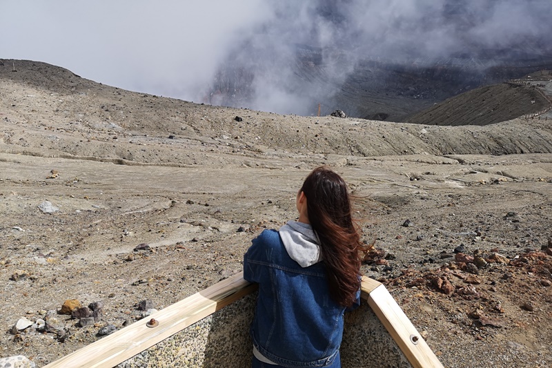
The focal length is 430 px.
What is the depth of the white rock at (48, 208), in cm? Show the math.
Edge pixels: (42, 202), (56, 212)
Real span ~ 32.8 cm
Apparent span = sqrt((56 - 42)**2 + (212 - 202)**2) = 17 px
Depth = focal length * real span / apparent span = 430 * 32.8 / 17 = 829.6 cm
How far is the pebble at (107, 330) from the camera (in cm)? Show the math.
Edge pixels: (95, 335), (116, 327)
Real span ~ 18.7 cm
Apparent span = sqrt((116 - 95)**2 + (335 - 327)**2) = 22 px
Depth = focal length * real span / apparent span = 430 * 18.7 / 22 = 365.5 cm
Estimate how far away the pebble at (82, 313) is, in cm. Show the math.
Edge pixels: (71, 314), (91, 311)
Real span ~ 18.2 cm
Apparent span = sqrt((91 - 71)**2 + (314 - 311)**2) = 20 px
Depth = focal length * real span / apparent span = 430 * 18.2 / 20 = 391.3 cm
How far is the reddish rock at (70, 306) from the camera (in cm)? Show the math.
Edge pixels: (60, 313), (78, 300)
Real span ~ 20.5 cm
Apparent span = sqrt((78 - 60)**2 + (313 - 300)**2) = 22 px
Depth = focal length * real span / apparent span = 430 * 20.5 / 22 = 400.7 cm
